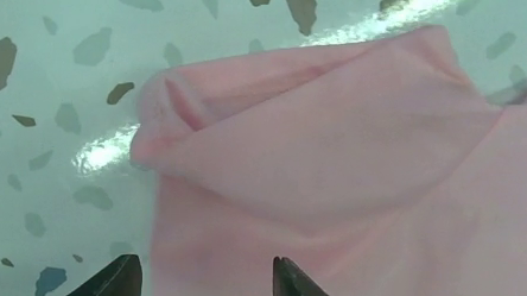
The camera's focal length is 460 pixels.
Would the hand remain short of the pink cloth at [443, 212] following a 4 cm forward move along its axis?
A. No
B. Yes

B. Yes

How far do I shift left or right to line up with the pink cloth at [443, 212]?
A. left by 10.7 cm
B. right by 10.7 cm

B. right by 10.7 cm

